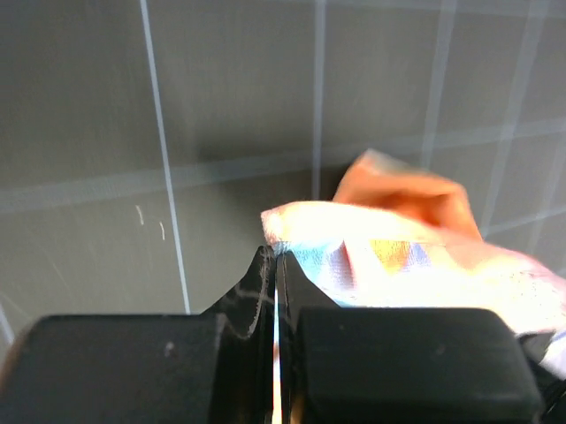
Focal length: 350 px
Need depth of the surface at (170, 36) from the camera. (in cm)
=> Maybe 18.1 centimeters.
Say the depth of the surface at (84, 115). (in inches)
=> Maybe 7.0 inches.
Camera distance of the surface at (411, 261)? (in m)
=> About 0.165 meters.
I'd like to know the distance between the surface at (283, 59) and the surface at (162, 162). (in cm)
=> Somewhere around 9.6 centimeters.
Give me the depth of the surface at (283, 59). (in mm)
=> That's 211 millimeters.
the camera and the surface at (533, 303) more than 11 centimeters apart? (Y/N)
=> Y
